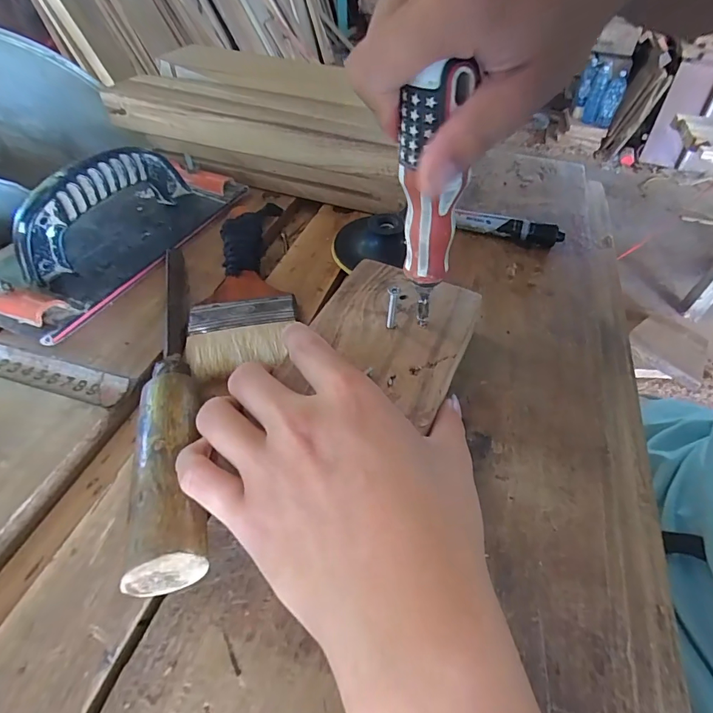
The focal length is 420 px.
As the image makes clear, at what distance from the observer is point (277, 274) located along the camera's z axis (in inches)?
13.54

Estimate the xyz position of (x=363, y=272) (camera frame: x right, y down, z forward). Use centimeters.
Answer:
(0.7, -6.0, 28.8)

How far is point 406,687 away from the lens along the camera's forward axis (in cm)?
12.3

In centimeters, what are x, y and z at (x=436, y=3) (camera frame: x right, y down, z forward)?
(2.7, -11.5, 12.4)

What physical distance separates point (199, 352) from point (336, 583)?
7.12 inches

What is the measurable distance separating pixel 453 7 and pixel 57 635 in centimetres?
28.8

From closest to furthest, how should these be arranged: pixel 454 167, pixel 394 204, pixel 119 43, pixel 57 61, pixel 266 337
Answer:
pixel 454 167
pixel 266 337
pixel 394 204
pixel 57 61
pixel 119 43

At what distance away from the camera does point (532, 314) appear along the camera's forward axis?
312mm

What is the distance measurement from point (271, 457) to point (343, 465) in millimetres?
31

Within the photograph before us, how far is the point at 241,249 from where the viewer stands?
34.6cm

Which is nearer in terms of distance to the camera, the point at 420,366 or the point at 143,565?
the point at 143,565

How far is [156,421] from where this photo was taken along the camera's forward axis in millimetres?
226

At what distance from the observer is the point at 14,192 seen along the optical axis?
42.5 cm

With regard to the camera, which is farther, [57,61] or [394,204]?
[57,61]

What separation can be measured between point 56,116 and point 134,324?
455mm

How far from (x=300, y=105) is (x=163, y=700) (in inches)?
17.22

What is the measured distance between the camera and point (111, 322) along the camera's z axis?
32.2cm

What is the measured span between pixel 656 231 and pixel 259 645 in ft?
8.047

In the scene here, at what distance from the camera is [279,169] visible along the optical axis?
0.408 metres

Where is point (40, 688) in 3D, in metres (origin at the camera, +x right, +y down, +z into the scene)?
(-0.122, 0.128, 0.194)

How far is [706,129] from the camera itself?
3.394 feet

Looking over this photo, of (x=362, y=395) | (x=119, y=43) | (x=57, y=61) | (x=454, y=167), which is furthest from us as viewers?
(x=119, y=43)

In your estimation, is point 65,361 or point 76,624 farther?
point 65,361
